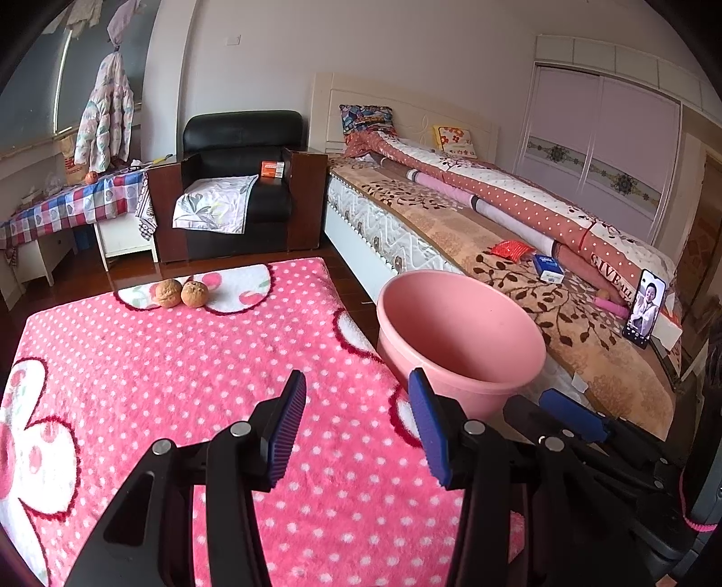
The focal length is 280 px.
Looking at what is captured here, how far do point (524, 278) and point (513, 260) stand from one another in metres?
0.057

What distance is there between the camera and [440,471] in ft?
0.229

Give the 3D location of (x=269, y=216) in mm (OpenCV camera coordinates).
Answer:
(-441, -449, 1278)

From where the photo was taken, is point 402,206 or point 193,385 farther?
point 402,206

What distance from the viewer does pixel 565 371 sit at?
361 millimetres

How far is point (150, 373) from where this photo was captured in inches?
8.75

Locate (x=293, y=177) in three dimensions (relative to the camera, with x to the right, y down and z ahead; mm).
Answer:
(-319, -634, 1233)

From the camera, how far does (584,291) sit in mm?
477

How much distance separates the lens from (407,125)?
1.755m

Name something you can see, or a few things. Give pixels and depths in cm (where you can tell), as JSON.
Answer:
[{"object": "red wrapper", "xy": [511, 249], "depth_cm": 52.8}, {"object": "pink bucket", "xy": [460, 334], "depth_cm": 44.0}, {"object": "bed", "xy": [451, 226], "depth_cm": 67.5}, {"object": "black armchair", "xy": [269, 202], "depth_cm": 124.8}, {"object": "phone", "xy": [643, 309]}, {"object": "orange box", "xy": [272, 170], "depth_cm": 145.0}]

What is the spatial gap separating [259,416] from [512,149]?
10.641ft

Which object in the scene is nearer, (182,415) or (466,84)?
(182,415)

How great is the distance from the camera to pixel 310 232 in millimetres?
1453

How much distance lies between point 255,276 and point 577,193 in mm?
2886

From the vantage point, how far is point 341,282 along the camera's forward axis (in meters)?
1.304

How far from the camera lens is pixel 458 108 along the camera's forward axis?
70.77 inches

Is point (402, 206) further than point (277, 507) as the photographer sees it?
Yes

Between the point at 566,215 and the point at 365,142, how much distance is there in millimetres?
1286
